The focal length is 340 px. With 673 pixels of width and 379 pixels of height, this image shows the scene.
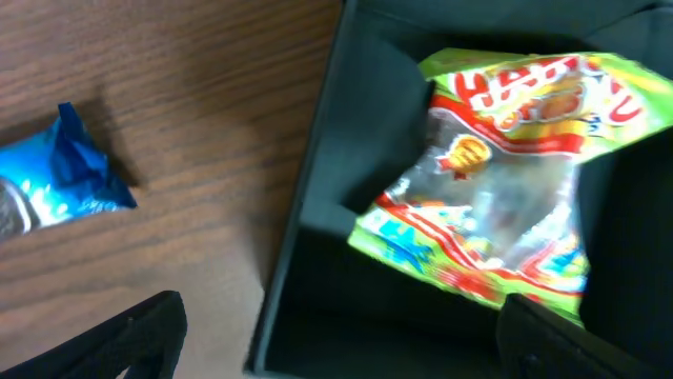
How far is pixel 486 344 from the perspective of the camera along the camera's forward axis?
22.1cm

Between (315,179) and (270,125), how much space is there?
0.133 feet

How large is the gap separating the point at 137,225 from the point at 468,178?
19.0 centimetres

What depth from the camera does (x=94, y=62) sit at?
0.185 meters

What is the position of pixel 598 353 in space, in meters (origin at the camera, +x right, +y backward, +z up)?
(0.048, -0.062, -0.030)

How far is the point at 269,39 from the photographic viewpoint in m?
0.195

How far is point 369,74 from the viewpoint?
0.661ft

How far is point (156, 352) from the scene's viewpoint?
0.280ft

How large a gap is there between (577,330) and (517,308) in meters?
0.015

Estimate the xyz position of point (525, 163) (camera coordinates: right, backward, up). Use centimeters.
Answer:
(9.9, -18.1, 1.4)

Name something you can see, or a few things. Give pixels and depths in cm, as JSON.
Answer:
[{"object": "bag", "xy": [505, 180], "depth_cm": 18.5}]

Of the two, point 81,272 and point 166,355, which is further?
point 81,272

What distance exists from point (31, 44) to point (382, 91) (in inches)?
7.59

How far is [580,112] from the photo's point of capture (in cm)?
16.2

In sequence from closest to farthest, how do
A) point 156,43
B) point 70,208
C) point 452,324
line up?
point 70,208 → point 156,43 → point 452,324

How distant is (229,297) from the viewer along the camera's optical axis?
203 mm

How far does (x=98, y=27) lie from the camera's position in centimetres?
18.4

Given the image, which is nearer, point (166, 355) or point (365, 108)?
point (166, 355)
